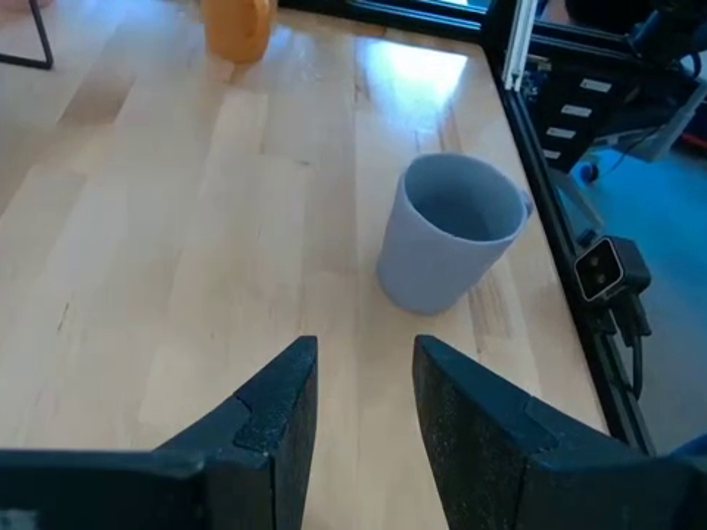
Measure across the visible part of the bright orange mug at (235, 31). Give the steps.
Real span ≈ 7.6 cm
Edge pixels: (205, 31), (270, 31)
Span in pixels = 270 - 205 = 65 px
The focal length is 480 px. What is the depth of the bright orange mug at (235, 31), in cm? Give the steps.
Distance = focal length × real span / span in pixels = 480 × 7.6 / 65 = 56.1 cm
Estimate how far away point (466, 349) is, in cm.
37.3
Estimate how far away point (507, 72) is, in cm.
63.6
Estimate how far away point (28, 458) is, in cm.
3.5
